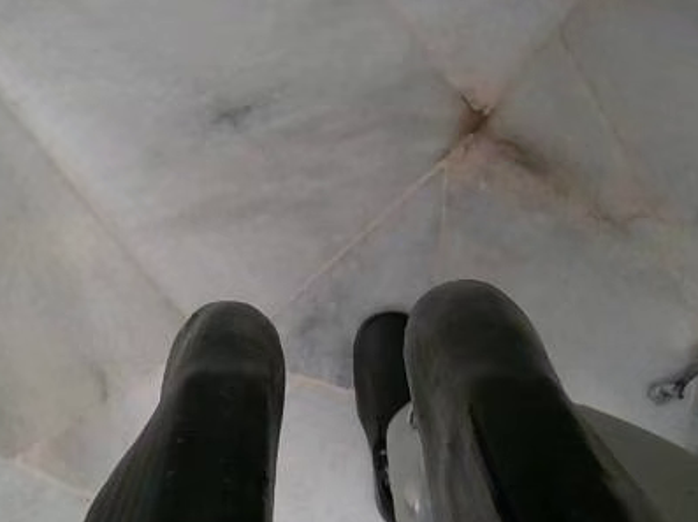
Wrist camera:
Q: How far back from the lens is the spot at column 259, row 145? Tell me briefly.
A: Maybe 651 mm.
Q: Quick one: depth of the spot at column 201, row 64? Tell me briefly.
A: Maybe 649 mm.
Q: At what distance from the camera does the spot at column 642, row 290 appear? Answer in a sentence.
A: It's roughly 658 mm from the lens.
